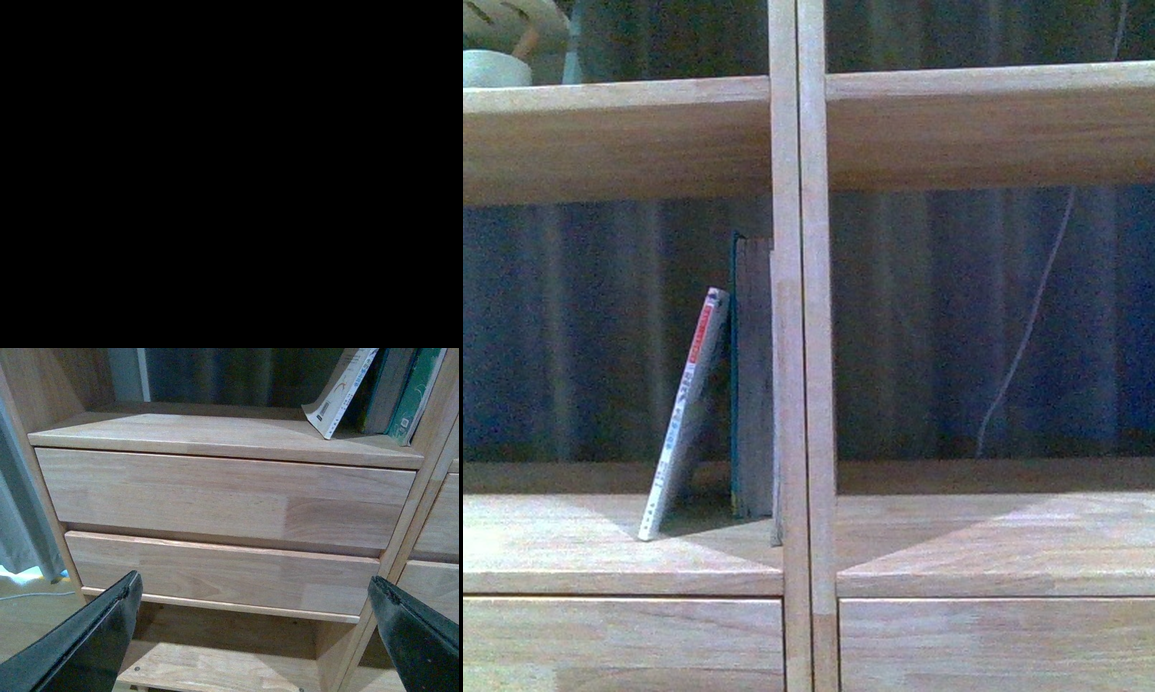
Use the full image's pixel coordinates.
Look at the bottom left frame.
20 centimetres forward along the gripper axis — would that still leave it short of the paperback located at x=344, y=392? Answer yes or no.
yes

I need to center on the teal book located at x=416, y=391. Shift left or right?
right

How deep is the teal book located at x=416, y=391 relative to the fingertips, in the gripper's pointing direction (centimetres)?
roughly 33.7 centimetres

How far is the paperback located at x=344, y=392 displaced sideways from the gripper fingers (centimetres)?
right: 15.3 centimetres

